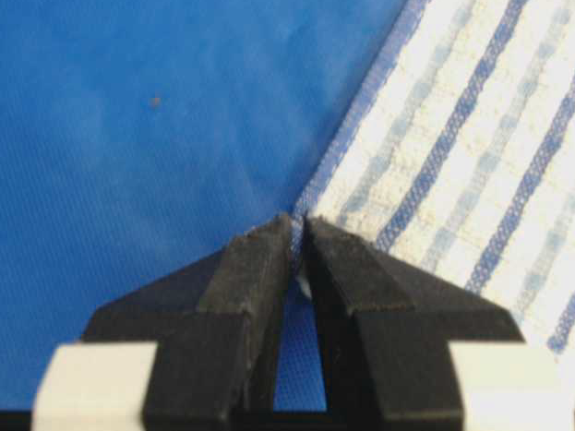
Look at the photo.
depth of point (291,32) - 6.6 in.
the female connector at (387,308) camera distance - Can't see any female connector.
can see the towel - Yes.
